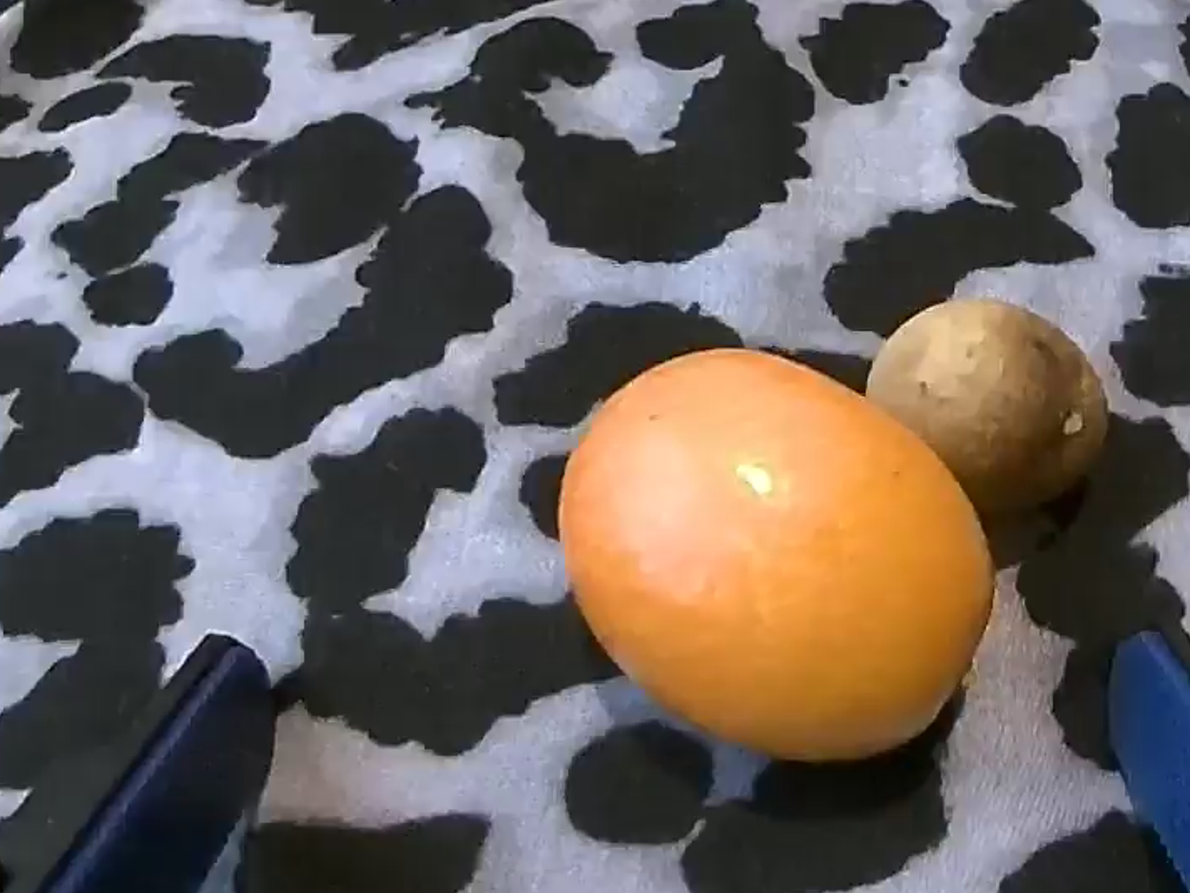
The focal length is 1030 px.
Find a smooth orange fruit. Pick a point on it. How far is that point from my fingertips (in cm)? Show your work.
Where the fingertips would meet: pixel (685, 616), depth ≈ 13.1 cm
Smooth orange fruit: pixel (778, 561), depth ≈ 8.9 cm
Ahead = object depth - fingertip depth = 8.9 - 13.1 = -4.2 cm
Right of the fingertips ≈ 0.8 cm
Down from the fingertips ≈ -1.6 cm
Straight-line distance = √(ahead² + right² + down²) = √((-4.2)² + 0.8² + (-1.6)²) = 4.6 cm
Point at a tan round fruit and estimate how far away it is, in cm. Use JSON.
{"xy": [991, 387], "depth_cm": 10.8}
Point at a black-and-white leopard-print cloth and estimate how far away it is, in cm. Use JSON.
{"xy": [452, 25], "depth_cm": 18.0}
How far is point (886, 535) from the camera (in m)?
0.092
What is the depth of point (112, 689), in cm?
10.9
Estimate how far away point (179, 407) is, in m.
0.135
